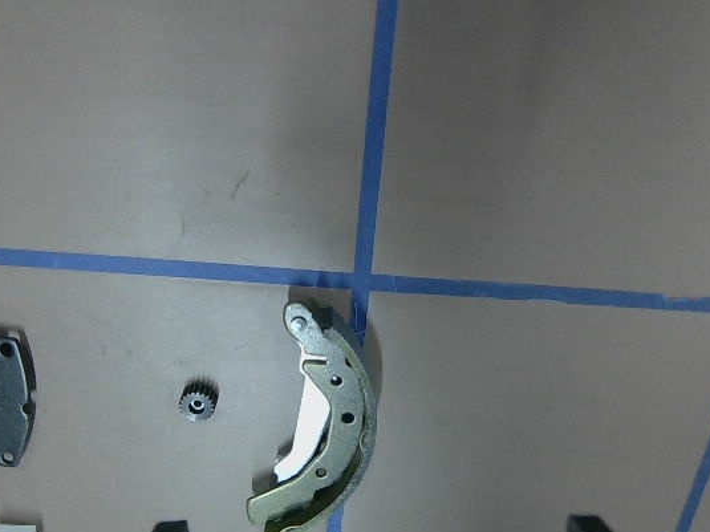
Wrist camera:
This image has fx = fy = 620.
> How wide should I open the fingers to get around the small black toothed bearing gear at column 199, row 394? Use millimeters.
Around 22 millimeters
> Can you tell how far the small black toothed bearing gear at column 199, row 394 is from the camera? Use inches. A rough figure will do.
Around 14 inches
